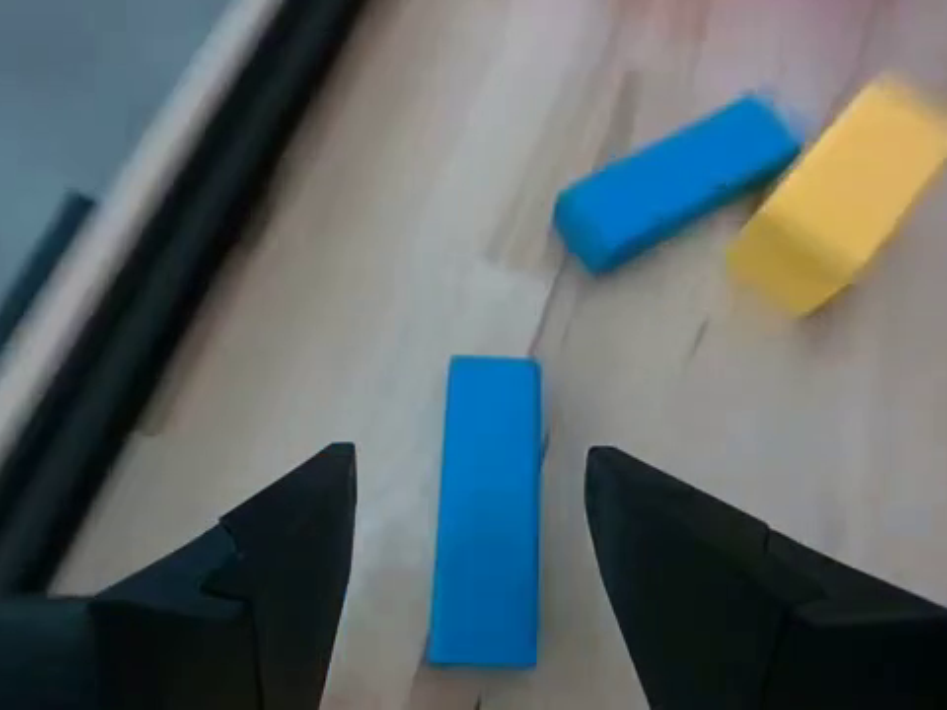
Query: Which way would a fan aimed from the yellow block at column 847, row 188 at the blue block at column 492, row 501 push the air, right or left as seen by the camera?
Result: Left.
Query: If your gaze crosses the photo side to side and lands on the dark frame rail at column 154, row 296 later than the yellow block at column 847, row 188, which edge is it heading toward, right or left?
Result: Left.
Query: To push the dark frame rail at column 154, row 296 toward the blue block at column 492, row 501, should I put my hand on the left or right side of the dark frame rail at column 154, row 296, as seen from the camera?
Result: Left.
